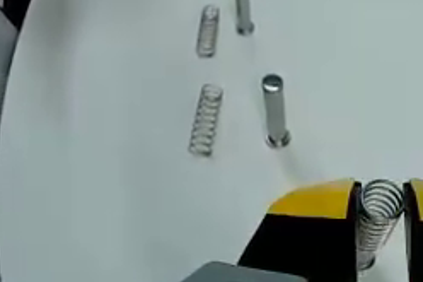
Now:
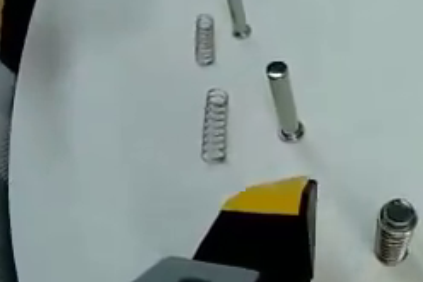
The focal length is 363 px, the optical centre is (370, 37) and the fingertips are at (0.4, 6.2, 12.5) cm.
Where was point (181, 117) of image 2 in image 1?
[174, 106]
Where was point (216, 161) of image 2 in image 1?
[202, 155]
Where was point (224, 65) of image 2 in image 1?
[223, 60]
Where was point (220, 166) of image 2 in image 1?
[206, 160]
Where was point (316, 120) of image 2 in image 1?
[302, 126]
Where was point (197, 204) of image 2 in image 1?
[179, 196]
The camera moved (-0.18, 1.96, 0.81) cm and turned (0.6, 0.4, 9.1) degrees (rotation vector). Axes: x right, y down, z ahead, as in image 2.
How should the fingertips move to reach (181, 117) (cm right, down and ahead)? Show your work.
Match in image 1: (174, 106)
Lens distortion: too large to triangulate
Estimated depth: about 23.2 cm
Right of the camera: about -13.6 cm
Down from the camera: about 5.7 cm
Offset = (right, down, depth) - fingertips = (-13.6, 5.7, 23.2) - (0.4, 6.2, 12.5) = (-14.0, -0.5, 10.7) cm
Between the fingers? no
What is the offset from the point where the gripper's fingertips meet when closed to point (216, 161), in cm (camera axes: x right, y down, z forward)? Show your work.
Match in image 1: (202, 155)
Lens distortion: too large to triangulate
Estimated depth: about 20.5 cm
Right of the camera: about -9.7 cm
Down from the camera: about 7.8 cm
Offset = (right, down, depth) - fingertips = (-9.7, 7.8, 20.5) - (0.4, 6.2, 12.5) = (-10.1, 1.6, 8.0) cm
Between the fingers? no
